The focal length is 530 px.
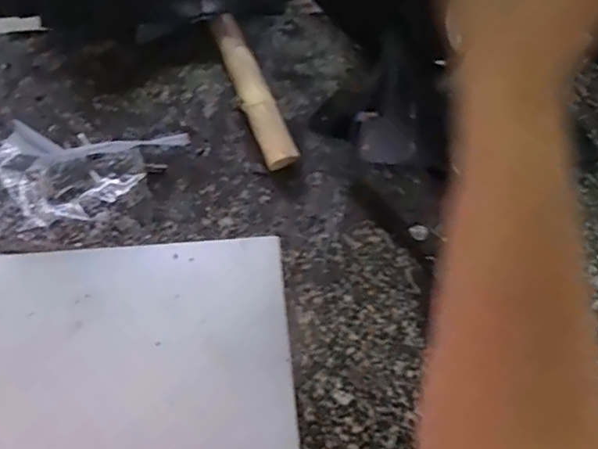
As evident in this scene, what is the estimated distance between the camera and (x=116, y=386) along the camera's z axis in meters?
0.341

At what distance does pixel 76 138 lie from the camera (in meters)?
0.421

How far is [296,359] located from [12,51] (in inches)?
14.04

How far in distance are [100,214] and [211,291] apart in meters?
0.099

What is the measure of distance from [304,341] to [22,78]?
322 millimetres

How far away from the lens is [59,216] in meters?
0.366

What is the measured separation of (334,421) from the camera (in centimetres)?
37.0

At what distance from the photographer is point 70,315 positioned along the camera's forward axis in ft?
1.148

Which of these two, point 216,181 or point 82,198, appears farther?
point 216,181

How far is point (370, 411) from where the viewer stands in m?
0.374

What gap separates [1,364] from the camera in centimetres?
33.8

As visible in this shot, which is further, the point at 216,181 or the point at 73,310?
the point at 216,181

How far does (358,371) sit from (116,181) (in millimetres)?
224

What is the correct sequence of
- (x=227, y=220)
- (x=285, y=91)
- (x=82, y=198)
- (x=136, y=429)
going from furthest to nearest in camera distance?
(x=285, y=91) → (x=227, y=220) → (x=82, y=198) → (x=136, y=429)

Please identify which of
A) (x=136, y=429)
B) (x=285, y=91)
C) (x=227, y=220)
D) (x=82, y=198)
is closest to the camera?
(x=136, y=429)

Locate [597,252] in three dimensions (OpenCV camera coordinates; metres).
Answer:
(0.231, 0.021, 0.432)

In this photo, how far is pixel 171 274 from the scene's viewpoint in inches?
14.41

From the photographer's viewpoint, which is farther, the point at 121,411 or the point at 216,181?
the point at 216,181

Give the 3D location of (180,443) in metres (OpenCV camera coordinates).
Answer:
(-0.075, 0.139, 0.334)

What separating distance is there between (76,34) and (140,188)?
16.9 centimetres

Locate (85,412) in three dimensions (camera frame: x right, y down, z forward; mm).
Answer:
(-137, 121, 334)

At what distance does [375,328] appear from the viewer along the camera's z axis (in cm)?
39.5

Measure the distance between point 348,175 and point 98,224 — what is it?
19.7 cm
